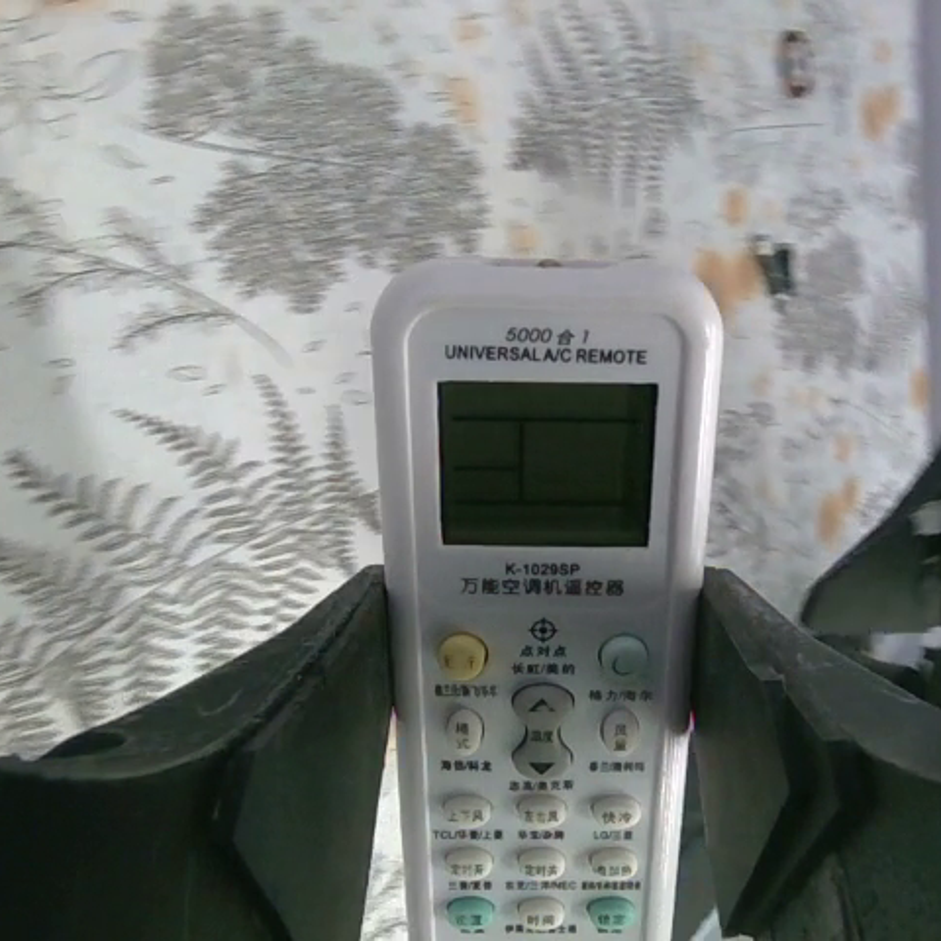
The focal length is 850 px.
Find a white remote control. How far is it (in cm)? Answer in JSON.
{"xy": [542, 361], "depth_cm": 11.8}
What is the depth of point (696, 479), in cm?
12.4
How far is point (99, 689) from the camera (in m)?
0.227
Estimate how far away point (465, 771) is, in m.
0.137
